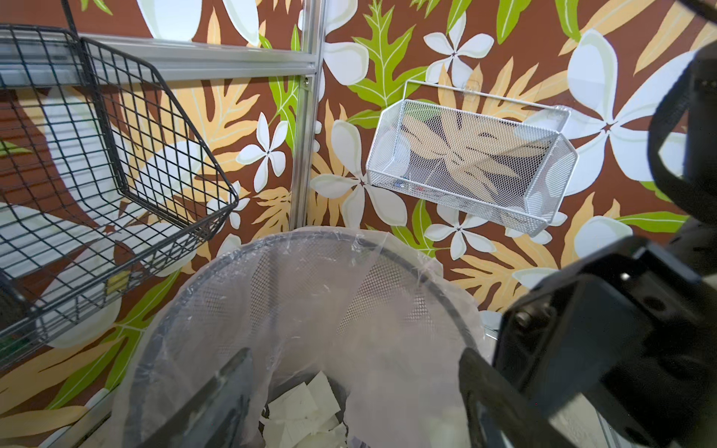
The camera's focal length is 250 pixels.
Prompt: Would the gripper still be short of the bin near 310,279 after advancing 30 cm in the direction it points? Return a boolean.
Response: false

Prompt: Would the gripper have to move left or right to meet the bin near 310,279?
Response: left

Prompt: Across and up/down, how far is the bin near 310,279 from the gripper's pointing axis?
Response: 5.2 cm left / 9.3 cm down

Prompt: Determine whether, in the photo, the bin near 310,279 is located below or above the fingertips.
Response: above

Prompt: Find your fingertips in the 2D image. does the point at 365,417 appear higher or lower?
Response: lower

